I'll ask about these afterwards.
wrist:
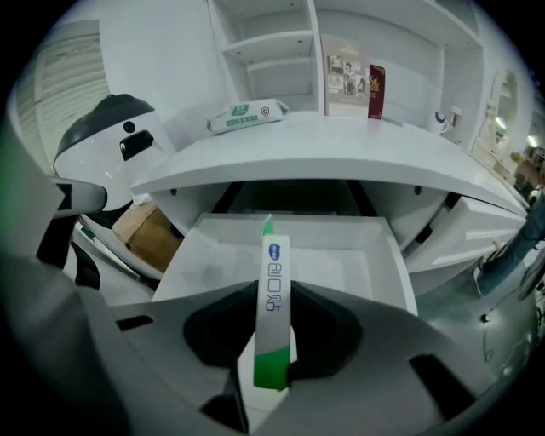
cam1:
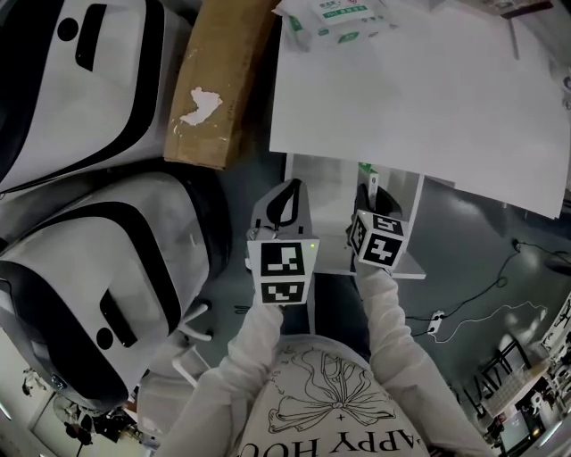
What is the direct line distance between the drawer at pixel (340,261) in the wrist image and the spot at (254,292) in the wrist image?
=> ~19.8 centimetres.
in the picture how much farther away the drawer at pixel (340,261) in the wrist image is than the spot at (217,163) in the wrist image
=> ~13.4 centimetres.
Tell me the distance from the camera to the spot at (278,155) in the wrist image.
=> ~8.2 centimetres.
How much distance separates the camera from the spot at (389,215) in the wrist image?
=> ~18.6 centimetres.
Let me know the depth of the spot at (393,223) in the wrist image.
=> ~17.2 centimetres.
